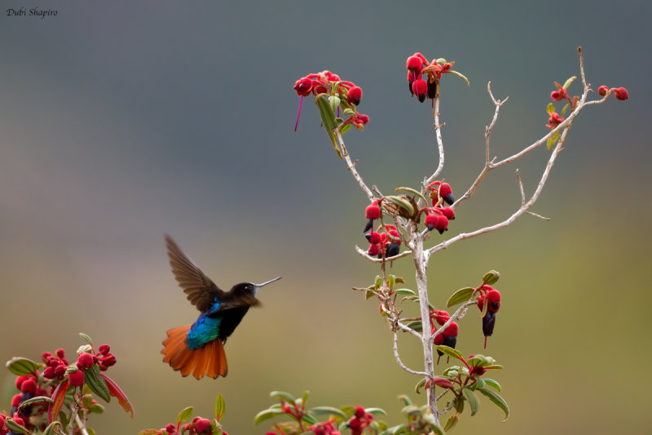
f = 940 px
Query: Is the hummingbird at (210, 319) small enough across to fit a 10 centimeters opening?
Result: Yes
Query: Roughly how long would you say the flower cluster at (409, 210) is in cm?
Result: About 8 centimeters.
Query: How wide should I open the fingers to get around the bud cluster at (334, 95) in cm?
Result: Just about 7 centimeters.
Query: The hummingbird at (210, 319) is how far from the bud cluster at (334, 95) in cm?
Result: They're about 33 centimeters apart.
